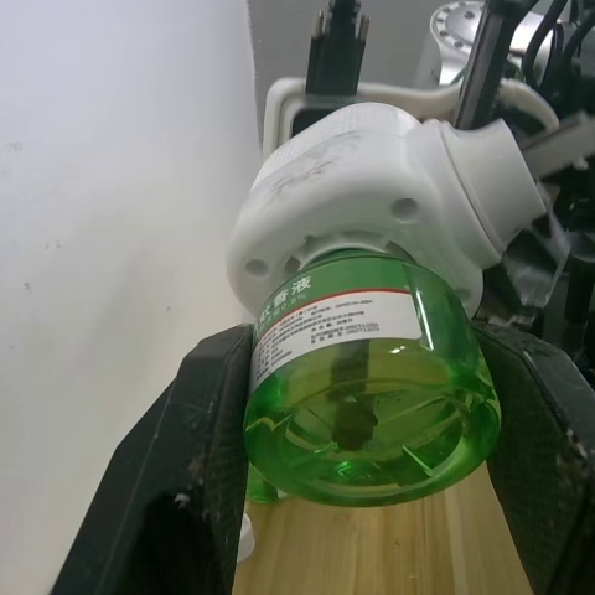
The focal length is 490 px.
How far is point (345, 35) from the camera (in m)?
0.16
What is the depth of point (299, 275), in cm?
8.7
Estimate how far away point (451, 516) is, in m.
0.32
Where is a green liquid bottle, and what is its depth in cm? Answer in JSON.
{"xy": [374, 408], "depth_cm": 7.3}
